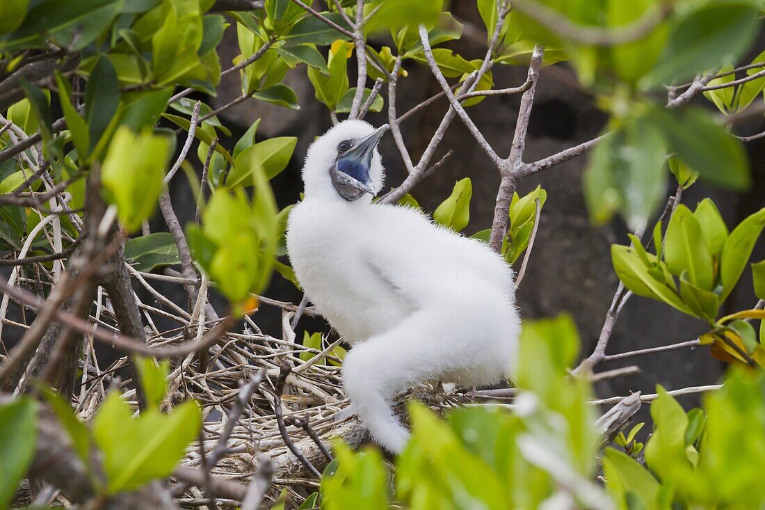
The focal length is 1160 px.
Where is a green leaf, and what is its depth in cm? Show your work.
Position in the image: (626, 173)
Endpoints: (604, 222), (647, 120)
Apparent span = sqrt((647 - 604)^2 + (222 - 120)^2) = 111 px
Actual span ≈ 9.5 cm
Distance = focal length * actual span / apparent span = 1160 * 9.5 / 111 = 99.3 cm
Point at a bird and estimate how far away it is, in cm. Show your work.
Position in the image: (396, 284)
Endpoints: (313, 142), (456, 383)
Apparent span = sqrt((456 - 313)^2 + (383 - 142)^2) = 280 px
Actual span ≈ 42.4 cm
Distance = focal length * actual span / apparent span = 1160 * 42.4 / 280 = 175.7 cm
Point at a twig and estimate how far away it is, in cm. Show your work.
Position in the image: (514, 154)
Endpoints: (494, 248), (540, 46)
Apparent span = sqrt((540 - 494)^2 + (248 - 46)^2) = 207 px
Actual span ≈ 33.7 cm
Distance = focal length * actual span / apparent span = 1160 * 33.7 / 207 = 188.9 cm
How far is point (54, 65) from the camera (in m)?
1.327
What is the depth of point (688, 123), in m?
1.002
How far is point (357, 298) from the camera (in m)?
1.769
